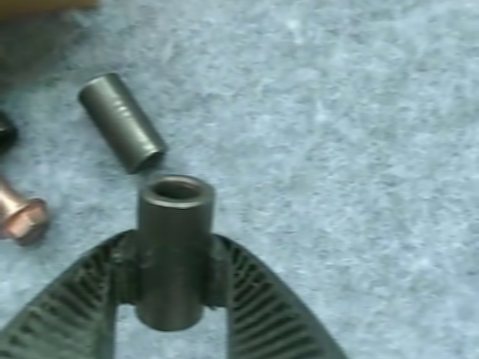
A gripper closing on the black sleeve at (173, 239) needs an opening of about 0.017 m.
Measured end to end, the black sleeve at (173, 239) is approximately 0.038 m.
